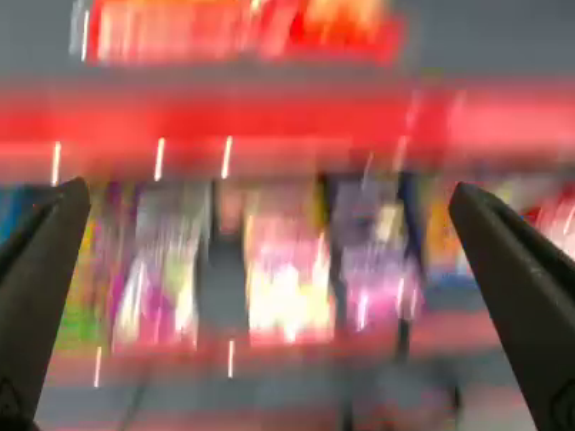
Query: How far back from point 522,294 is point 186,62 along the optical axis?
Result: 16.0 centimeters.
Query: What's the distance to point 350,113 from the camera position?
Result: 26.4 centimeters.
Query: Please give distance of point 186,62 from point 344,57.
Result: 9.1 centimeters.
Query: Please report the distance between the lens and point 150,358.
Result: 57.3 centimeters.
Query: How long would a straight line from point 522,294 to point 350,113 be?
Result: 18.1 centimeters.
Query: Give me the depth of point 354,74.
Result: 27.3 centimeters.
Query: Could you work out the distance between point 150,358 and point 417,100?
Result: 45.8 centimeters.
